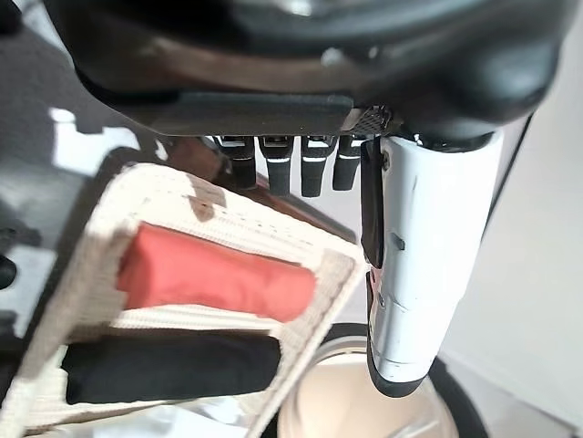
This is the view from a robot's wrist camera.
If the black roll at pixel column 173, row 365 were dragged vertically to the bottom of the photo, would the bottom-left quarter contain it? Yes.
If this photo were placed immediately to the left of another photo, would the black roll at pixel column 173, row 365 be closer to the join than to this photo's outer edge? No.
